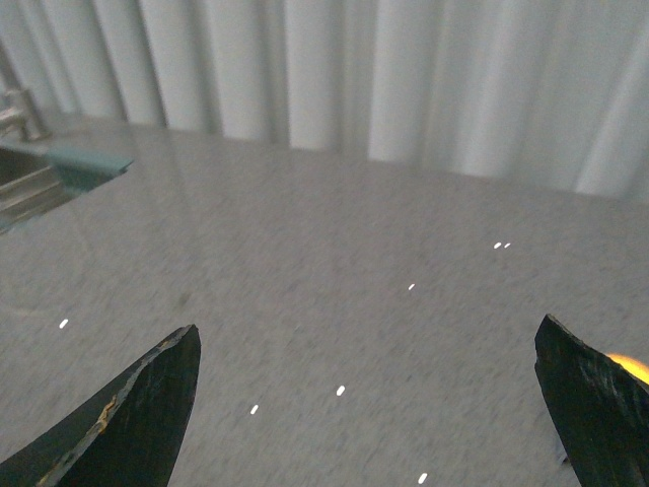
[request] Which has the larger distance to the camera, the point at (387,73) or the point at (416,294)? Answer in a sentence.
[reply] Of the point at (387,73) and the point at (416,294), the one with the larger depth is the point at (387,73).
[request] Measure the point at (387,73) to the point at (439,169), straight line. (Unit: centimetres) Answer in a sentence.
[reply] The estimated distance from the point at (439,169) to the point at (387,73) is 16.9 centimetres.
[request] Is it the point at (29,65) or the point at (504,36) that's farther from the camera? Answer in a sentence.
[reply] Between the point at (504,36) and the point at (29,65), the one that lies farther from the camera is the point at (29,65).
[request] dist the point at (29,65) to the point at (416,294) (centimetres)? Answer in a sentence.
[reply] The point at (416,294) lies at a distance from the point at (29,65) of about 93.0 centimetres.
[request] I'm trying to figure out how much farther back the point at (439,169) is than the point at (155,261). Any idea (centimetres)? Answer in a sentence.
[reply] The distance from the camera to the point at (439,169) exceeds that to the point at (155,261) by 18.3 centimetres.
